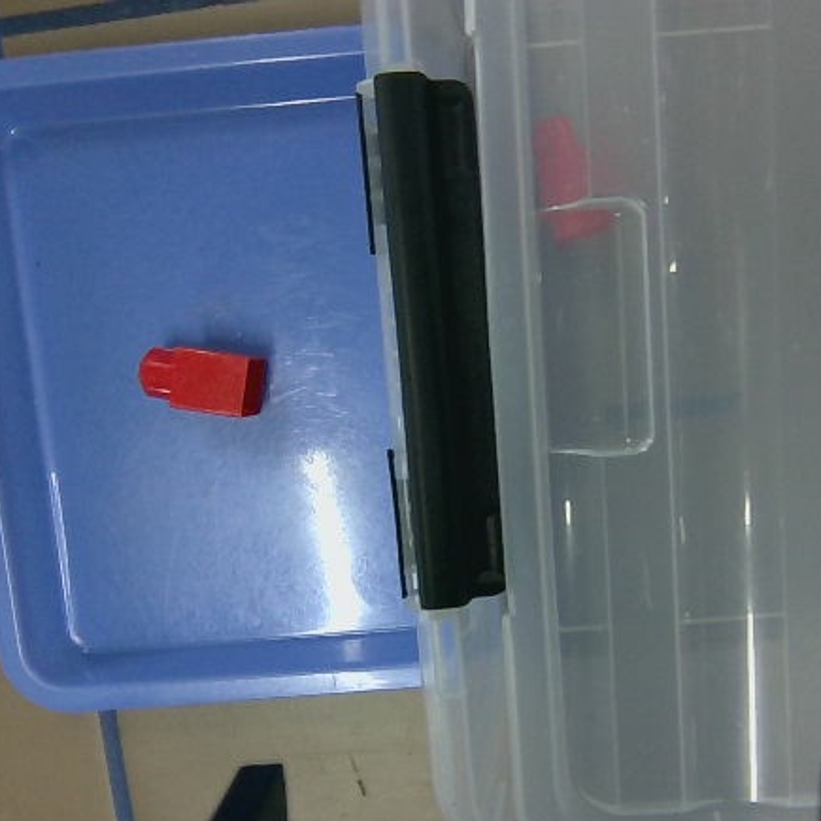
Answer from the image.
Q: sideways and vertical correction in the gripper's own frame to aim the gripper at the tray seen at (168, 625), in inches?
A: left by 7.4 / down by 2.7
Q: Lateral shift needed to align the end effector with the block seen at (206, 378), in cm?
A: left by 15.4
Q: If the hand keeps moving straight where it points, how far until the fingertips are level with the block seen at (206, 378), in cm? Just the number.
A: 28.2
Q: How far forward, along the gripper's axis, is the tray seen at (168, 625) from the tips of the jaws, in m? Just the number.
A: 0.311
